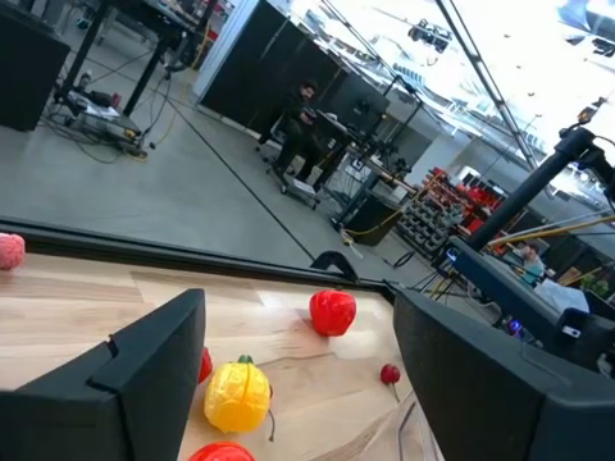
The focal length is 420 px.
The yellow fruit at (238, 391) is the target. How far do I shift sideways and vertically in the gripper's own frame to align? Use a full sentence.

The alignment correction needed for the yellow fruit at (238, 391) in the tool frame is 2.7 centimetres to the left and 14.1 centimetres down.

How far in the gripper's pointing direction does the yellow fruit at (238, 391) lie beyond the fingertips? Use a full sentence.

The approach-axis offset between the TCP and the yellow fruit at (238, 391) is 13.2 centimetres.

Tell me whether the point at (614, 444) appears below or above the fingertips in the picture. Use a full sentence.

The point at (614, 444) appears below the fingertips in the picture.

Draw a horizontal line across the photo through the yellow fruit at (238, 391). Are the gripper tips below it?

No.

